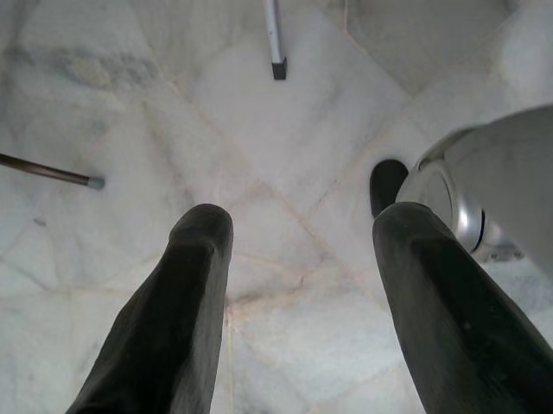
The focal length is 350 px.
### How far back from the lens is the floor at (285, 121)?
618 mm

### Find the distance between the surface at (403, 400) and the camera.
611 mm

### please estimate depth for the surface at (351, 117)
596 mm

### Estimate how far from the lens the surface at (136, 184) is.
685 mm

### Please determine how far apart the floor at (285, 121) and the surface at (403, 400) are.
536 mm

### Depth estimate for the surface at (386, 223), please.
94 mm

### Camera-to-surface at (480, 17) range?
550 mm

